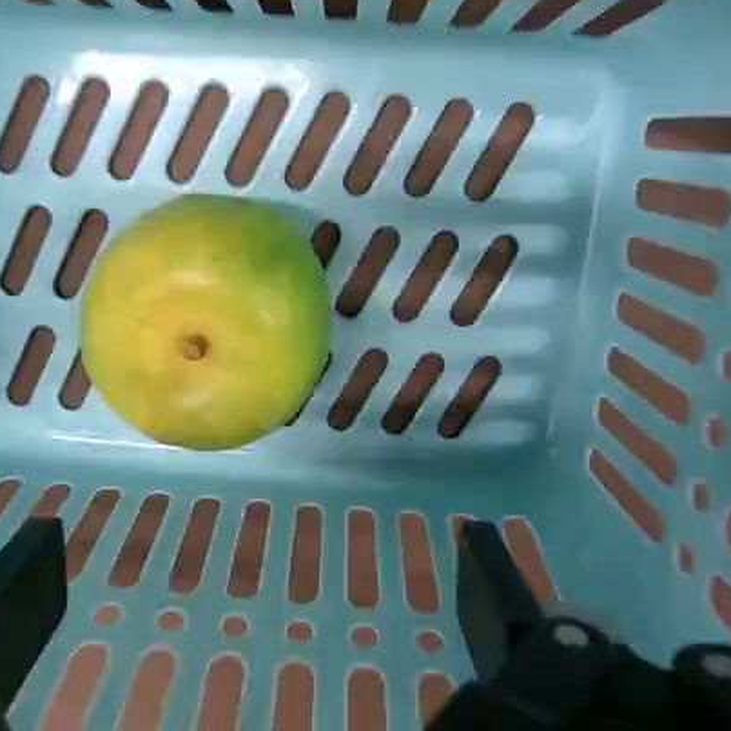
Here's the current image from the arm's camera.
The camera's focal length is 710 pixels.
To aim the arm at the green apple at pixel (x=205, y=318), jog it 0.020m to the left and 0.041m up.
Looking down the gripper's axis, the fingertips are behind the green apple at pixel (x=205, y=318) by 0.051m.
